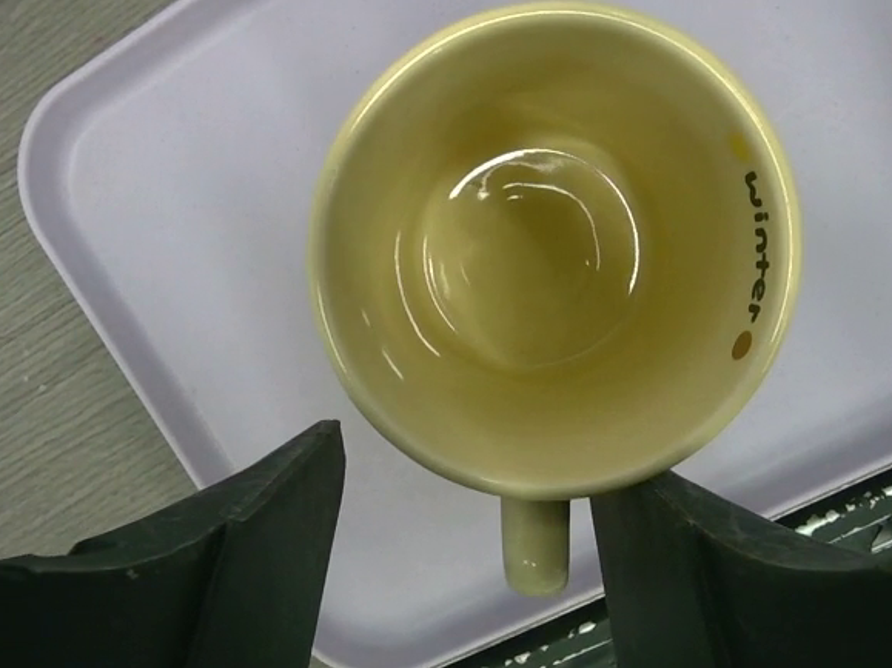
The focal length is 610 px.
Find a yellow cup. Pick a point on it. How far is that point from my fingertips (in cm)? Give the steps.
Where the fingertips would meet: at (462, 437), depth ≈ 14.9 cm
Yellow cup: at (555, 243), depth ≈ 15.6 cm
Ahead = object depth - fingertip depth = 15.6 - 14.9 = 0.7 cm
Right of the fingertips ≈ 2.4 cm
Down from the fingertips ≈ -4.9 cm
Straight-line distance = √(ahead² + right² + down²) = √(0.7² + 2.4² + (-4.9)²) = 5.5 cm
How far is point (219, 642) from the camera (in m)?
0.08
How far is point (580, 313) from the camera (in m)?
0.16
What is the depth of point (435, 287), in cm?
15.0
